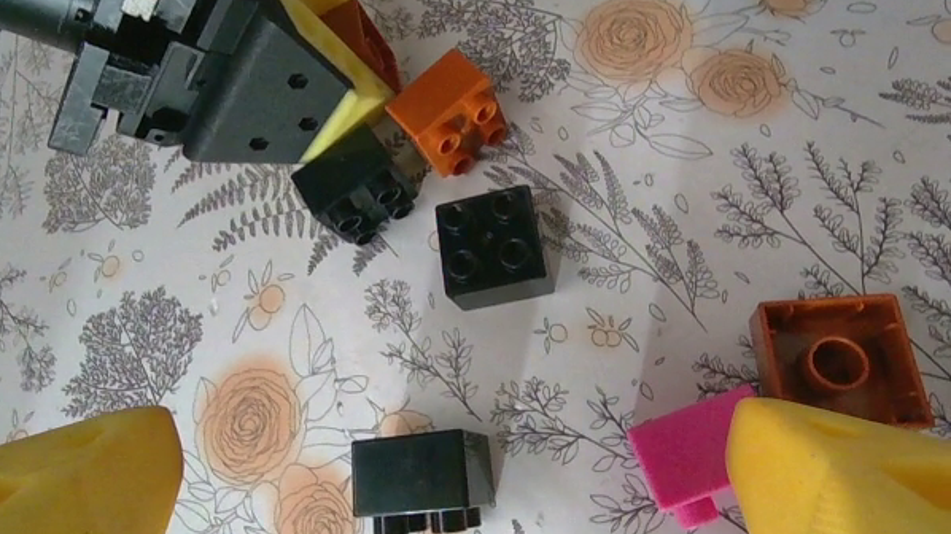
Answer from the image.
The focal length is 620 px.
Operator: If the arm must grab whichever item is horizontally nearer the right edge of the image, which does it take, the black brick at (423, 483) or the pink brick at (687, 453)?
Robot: the pink brick
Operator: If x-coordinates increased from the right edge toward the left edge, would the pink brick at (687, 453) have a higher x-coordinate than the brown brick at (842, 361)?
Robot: yes
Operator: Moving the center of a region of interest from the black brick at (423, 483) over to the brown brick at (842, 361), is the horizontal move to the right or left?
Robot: right
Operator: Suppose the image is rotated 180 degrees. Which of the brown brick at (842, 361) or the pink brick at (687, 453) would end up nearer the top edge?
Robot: the pink brick
